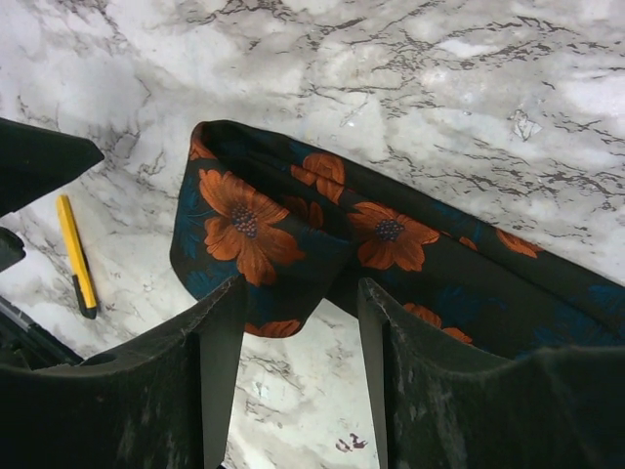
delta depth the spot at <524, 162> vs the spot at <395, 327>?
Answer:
5.2 centimetres.
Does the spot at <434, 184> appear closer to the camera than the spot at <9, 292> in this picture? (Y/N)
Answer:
Y.
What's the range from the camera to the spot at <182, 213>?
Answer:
17.0 centimetres.
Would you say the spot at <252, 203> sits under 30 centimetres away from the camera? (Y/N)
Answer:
Y.
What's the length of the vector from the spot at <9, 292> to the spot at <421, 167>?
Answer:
45.1 centimetres.
